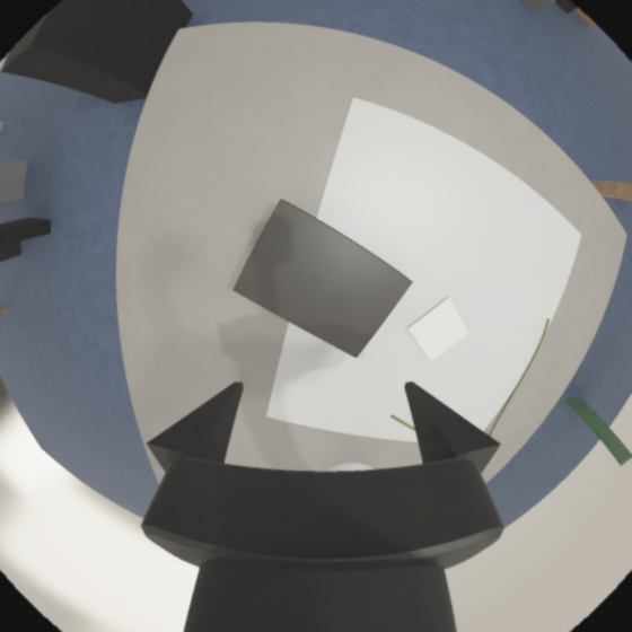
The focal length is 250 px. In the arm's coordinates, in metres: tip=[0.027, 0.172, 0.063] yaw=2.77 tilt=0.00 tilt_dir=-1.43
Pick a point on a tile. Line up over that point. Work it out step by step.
Tile: pixel (438, 328)
Where the gripper would land: (323, 331)
Gap right in the image ~ 0.121 m
Gap up in the image ~ -0.012 m
Image right, in the arm's axes = (cos(yaw), sin(yaw)) = (cos(2.77), sin(2.77)) = (-0.932, 0.363)
Image up, in the arm's axes = (-sin(yaw), cos(yaw)) = (-0.363, -0.932)
Move = gap right * image right + gap up * image up = 0.121 * (-0.932, 0.363) + (-0.012) * (-0.363, -0.932) = (-0.108, 0.055) m
Goal = tip + move = (0.027, 0.172) + (-0.108, 0.055) = (-0.081, 0.227) m
Distance to move = sqrt((-0.108)**2 + 0.055**2) = 0.121 m
Lined up before the move (within 0.02 m)? 0.121 >= 0.02, so no
